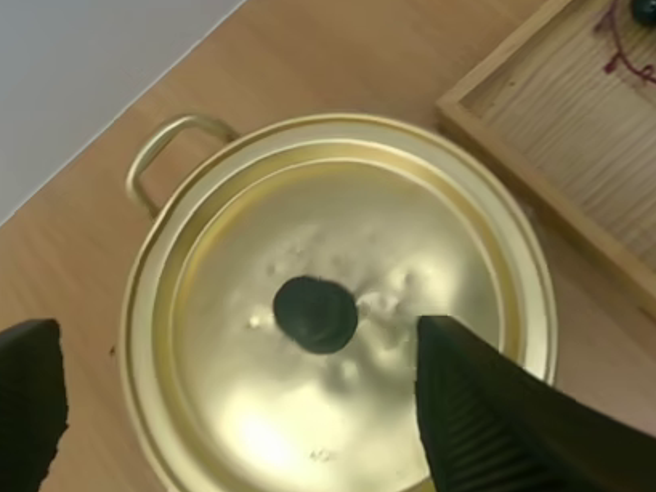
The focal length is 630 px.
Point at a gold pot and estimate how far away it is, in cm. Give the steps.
Location: (281, 435)
Edges: (121, 340), (555, 340)
Size in pixels = 555 - 121 = 434 px
Actual size ≈ 16.9 cm
Distance from the camera = focal length · actual size / size in pixels = 630 · 16.9 / 434 = 24.5 cm
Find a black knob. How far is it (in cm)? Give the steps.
Location: (316, 311)
Edges: (295, 340), (337, 283)
Size in pixels = √((337 - 295)² + (340 - 283)²) = 71 px
Actual size ≈ 2.5 cm
Distance from the camera = focal length · actual size / size in pixels = 630 · 2.5 / 71 = 22.2 cm
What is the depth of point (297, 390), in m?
0.234
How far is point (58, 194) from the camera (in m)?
0.386
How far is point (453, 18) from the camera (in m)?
0.349
